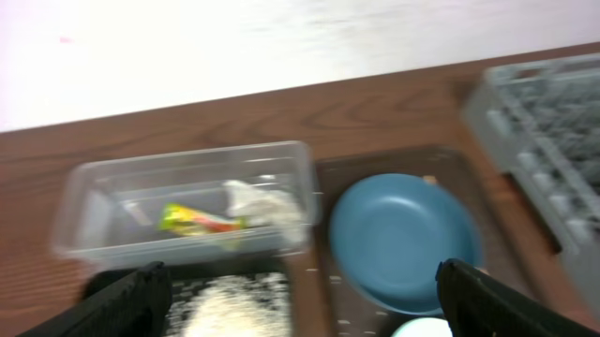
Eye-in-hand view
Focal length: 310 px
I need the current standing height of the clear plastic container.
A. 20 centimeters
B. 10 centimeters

B

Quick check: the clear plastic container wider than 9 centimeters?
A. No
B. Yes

B

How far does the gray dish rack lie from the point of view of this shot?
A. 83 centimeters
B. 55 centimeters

B

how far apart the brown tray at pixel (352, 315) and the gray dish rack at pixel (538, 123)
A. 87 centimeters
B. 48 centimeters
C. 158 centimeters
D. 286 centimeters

B

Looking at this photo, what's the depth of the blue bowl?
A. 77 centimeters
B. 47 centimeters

B

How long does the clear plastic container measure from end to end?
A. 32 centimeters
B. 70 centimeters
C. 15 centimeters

A

